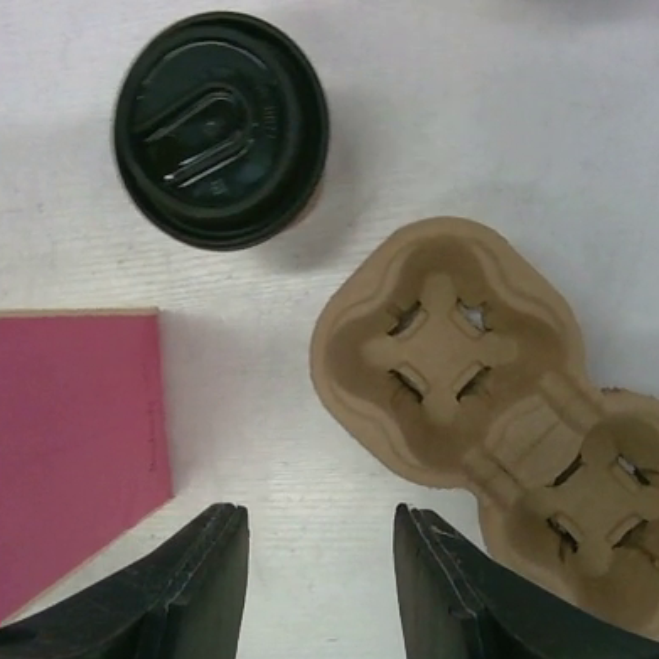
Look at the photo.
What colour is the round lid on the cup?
The round lid on the cup is black.

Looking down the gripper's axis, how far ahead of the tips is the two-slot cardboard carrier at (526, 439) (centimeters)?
9.2 centimeters

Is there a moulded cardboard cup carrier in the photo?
Yes, there is.

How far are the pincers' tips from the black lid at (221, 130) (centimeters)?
16.1 centimeters

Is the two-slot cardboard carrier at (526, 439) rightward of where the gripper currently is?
yes

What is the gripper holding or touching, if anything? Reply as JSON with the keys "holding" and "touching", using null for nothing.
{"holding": null, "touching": null}

